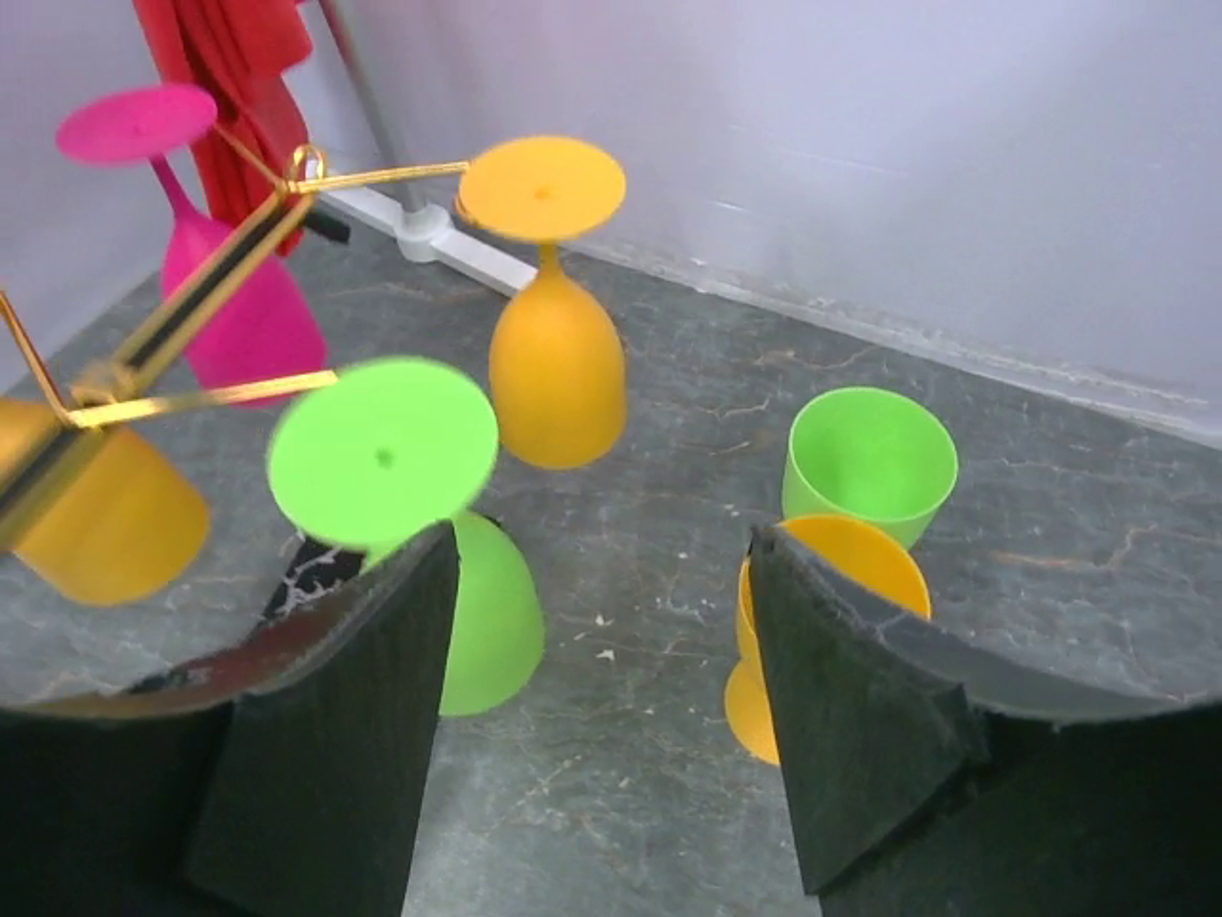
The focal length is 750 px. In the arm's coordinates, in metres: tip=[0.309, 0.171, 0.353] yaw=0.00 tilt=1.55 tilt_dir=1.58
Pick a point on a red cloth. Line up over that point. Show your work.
Red cloth: at (222, 46)
Spot straight below the gripper: (638, 860)
Error right in the image ≈ -0.217 m
Error up in the image ≈ 0.357 m
Image right, in the arm's axes = (cos(yaw), sin(yaw)) = (cos(0.00), sin(0.00)) = (1.000, 0.000)
Image up, in the arm's axes = (-sin(yaw), cos(yaw)) = (0.000, 1.000)
Move = error right × image right + error up × image up = -0.217 × (1.000, 0.000) + 0.357 × (0.000, 1.000) = (-0.217, 0.357) m
New position = tip + move = (0.309, 0.171) + (-0.217, 0.357) = (0.092, 0.528) m
Length of the move = √((-0.217)² + 0.357²) = 0.418 m
Lined up already (within 0.02 m)? 0.418 ≥ 0.02, so no
